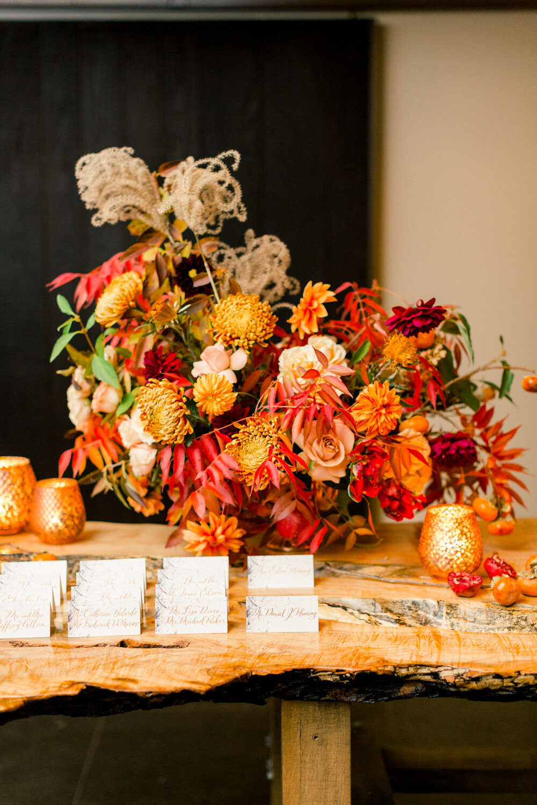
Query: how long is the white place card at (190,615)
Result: 8.8 centimeters
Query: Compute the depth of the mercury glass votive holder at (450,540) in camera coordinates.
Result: 118.4 centimeters
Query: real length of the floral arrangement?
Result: 71.3 centimeters
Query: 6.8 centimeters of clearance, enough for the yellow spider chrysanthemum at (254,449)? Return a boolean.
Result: false
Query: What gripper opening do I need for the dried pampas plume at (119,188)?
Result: 11.3 centimeters
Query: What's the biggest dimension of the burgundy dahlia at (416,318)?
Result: 7.8 centimeters
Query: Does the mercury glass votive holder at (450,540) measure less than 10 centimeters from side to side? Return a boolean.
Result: true
